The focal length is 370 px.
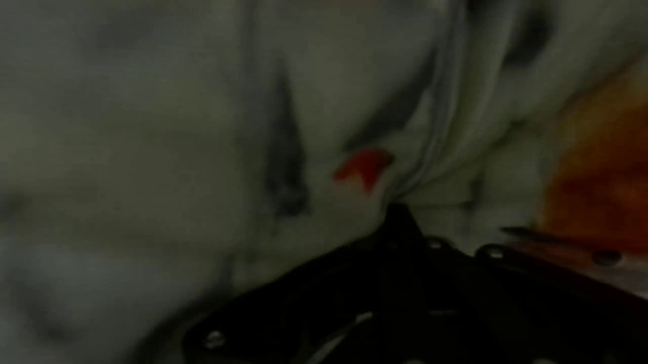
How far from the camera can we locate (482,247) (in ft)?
0.407

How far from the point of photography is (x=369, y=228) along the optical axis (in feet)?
0.494

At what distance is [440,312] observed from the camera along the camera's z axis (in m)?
0.101
